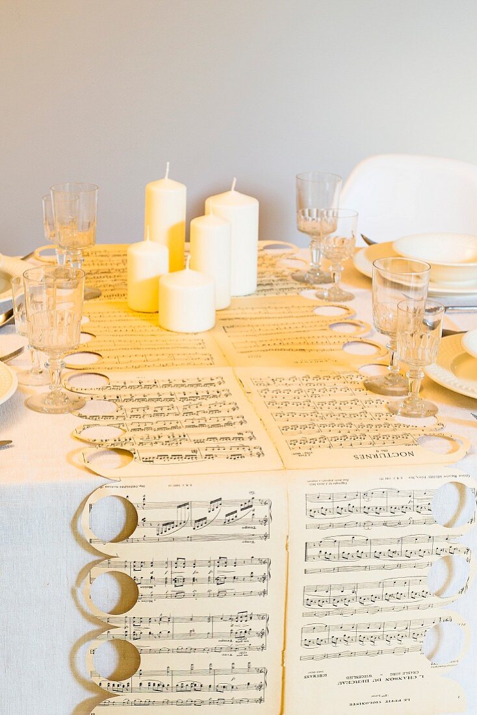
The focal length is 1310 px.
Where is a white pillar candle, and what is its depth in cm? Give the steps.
Pixel: (240, 236)
Edge pixels: (234, 179), (248, 294)
Span in pixels = √((248 - 234)² + (294 - 179)²) = 116 px
True span ≈ 15.8 cm
Distance = focal length · true span / span in pixels = 1310 · 15.8 / 116 = 178.4 cm
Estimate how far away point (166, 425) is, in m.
1.359
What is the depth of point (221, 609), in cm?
127.6
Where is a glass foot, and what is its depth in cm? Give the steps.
Pixel: (56, 404)
Edge pixels: (25, 403), (85, 402)
Span in pixels = √((85 - 25)² + (403 - 402)²) = 60 px
True span ≈ 6.4 cm
Distance = focal length · true span / span in pixels = 1310 · 6.4 / 60 = 139.7 cm
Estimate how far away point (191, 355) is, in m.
1.555
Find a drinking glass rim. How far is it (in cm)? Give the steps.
Pixel: (49, 272)
Edge pixels: (22, 274), (85, 274)
Span in pixels = 85 - 22 = 63 px
True span ≈ 6.8 cm
Distance = focal length · true span / span in pixels = 1310 · 6.8 / 63 = 141.4 cm
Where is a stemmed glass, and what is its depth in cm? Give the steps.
Pixel: (54, 329)
Edge pixels: (52, 266), (56, 413)
Span in pixels = √((56 - 52)² + (413 - 266)²) = 147 px
True span ≈ 15.6 cm
Distance = focal length · true span / span in pixels = 1310 · 15.6 / 147 = 139.0 cm
